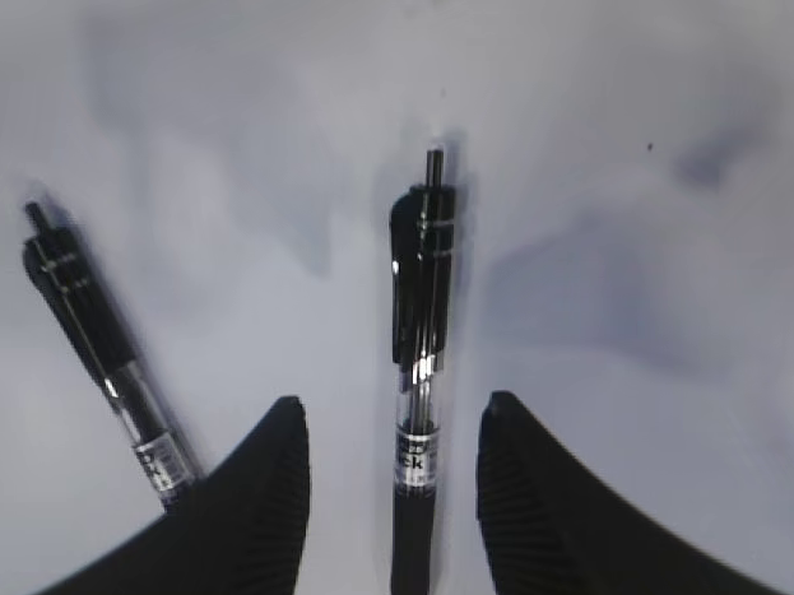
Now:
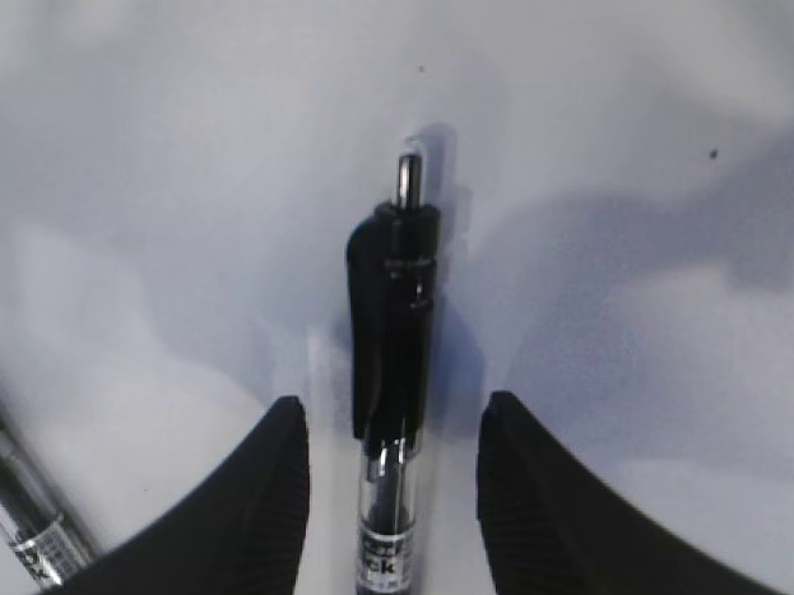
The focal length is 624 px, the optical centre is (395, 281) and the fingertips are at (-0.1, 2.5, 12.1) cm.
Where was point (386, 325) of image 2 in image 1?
[417, 269]
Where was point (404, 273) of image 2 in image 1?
[430, 230]
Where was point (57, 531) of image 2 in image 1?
[169, 439]
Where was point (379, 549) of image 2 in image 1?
[411, 448]
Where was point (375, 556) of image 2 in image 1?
[408, 454]
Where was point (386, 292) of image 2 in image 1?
[418, 246]
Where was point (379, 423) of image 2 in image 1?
[411, 344]
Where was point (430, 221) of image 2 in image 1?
[449, 194]
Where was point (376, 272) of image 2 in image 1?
[410, 231]
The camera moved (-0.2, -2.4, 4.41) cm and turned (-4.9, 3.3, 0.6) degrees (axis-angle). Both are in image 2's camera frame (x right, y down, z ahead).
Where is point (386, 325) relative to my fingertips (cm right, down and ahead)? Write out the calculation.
In image 1: (417, 269)
Lens distortion: small
Corrected for the turn = (417, 269) rotated by (4.9, -3.3, -0.6) degrees = (381, 215)
Disparity in y = 215 - 325 = -110 px
Pixels from centre = 215 - 281 = -66 px
Depth = (focal length · move down - pixels from centre · move ahead) / disparity = (624 · (-2.4) - (-66) · 4.41) / (-110) = (-1497.6 - (-291.06)) / (-110) = -1206.54 / (-110) = 11.0 cm
Right of the camera = (x - centre x) · depth / focal length = (386 - 395) · 11.0 / 624 = -0.2 cm
Down from the camera = (y - centre y) · depth / focal length = (325 - 281) · 11.0 / 624 = 0.8 cm
Offset = (right, down, depth) - fingertips = (-0.2, 0.8, 11.0) - (-0.1, 2.5, 12.1) = (-0.1, -1.7, -1.1) cm
Is that point where the fingertips would close? no
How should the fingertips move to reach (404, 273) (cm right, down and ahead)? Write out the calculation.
In image 1: (430, 230)
Lens distortion: small
Corrected for the turn = (430, 230) rotated by (4.9, -3.3, -0.6) degrees = (393, 176)
Disparity in y = 176 - 273 = -97 px
Pixels from centre = 176 - 281 = -105 px
Depth = (focal length · move down - pixels from centre · move ahead) / disparity = (624 · (-2.4) - (-105) · 4.41) / (-97) = (-1497.6 - (-463.05)) / (-97) = -1034.55 / (-97) = 10.7 cm
Right of the camera = (x - centre x) · depth / focal length = (404 - 395) · 10.7 / 624 = 0.2 cm
Down from the camera = (y - centre y) · depth / focal length = (273 - 281) · 10.7 / 624 = -0.1 cm
Offset = (right, down, depth) - fingertips = (0.2, -0.1, 10.7) - (-0.1, 2.5, 12.1) = (0.3, -2.6, -1.4) cm
Is that point where the fingertips would close? no
